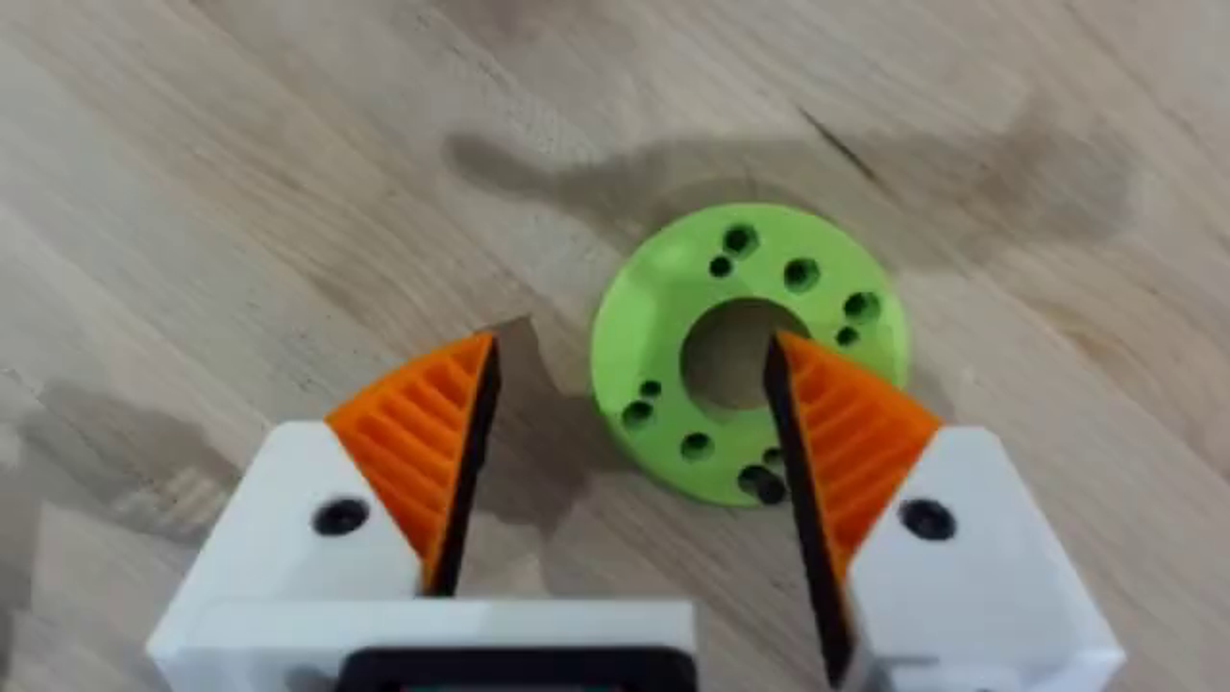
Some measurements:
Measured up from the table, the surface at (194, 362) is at 0 centimeters.
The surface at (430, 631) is 14 centimeters above the table.
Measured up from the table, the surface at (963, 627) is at 15 centimeters.
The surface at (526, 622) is 14 centimeters above the table.
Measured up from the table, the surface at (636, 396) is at 2 centimeters.
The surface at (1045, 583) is 15 centimeters above the table.
